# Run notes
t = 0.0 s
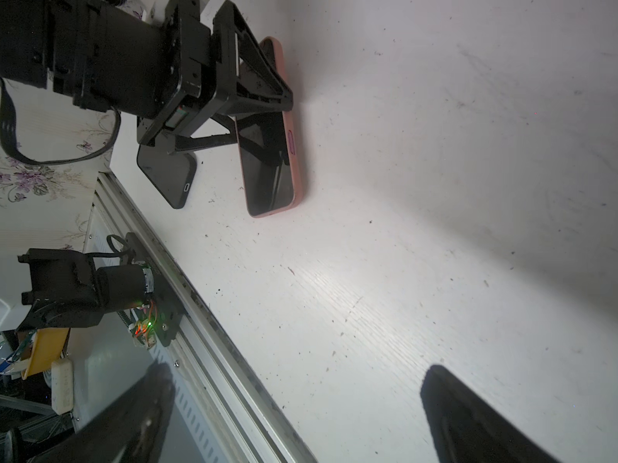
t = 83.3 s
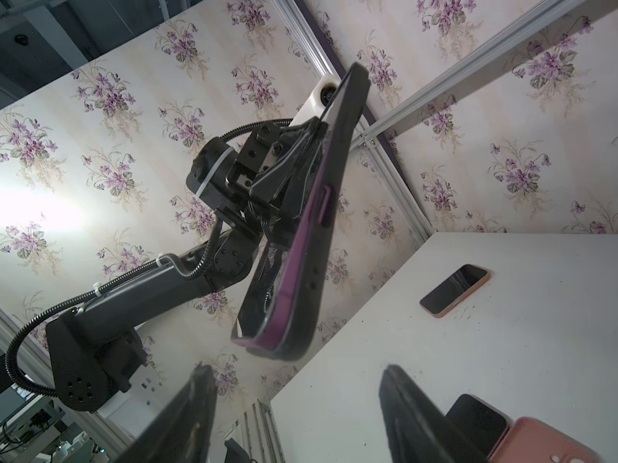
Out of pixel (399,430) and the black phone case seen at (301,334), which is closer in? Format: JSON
{"value": "pixel (399,430)"}
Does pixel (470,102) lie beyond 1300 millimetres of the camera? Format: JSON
{"value": false}
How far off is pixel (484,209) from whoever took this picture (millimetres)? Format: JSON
{"value_mm": 714}
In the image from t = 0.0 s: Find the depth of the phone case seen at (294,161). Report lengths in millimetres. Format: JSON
{"value_mm": 238}
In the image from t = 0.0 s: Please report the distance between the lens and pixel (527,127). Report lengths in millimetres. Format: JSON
{"value_mm": 157}
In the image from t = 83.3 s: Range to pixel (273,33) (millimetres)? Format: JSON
{"value_mm": 775}
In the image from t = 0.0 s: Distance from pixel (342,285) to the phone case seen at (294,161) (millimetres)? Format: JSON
{"value_mm": 112}
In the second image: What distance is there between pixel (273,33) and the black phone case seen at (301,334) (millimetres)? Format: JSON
{"value_mm": 912}
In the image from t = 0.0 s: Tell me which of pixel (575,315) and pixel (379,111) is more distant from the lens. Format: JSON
{"value": "pixel (379,111)"}
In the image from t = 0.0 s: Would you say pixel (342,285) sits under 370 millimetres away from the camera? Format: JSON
{"value": true}
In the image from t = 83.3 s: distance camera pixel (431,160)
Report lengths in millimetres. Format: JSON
{"value_mm": 786}
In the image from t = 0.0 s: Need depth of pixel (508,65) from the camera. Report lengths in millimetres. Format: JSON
{"value_mm": 162}
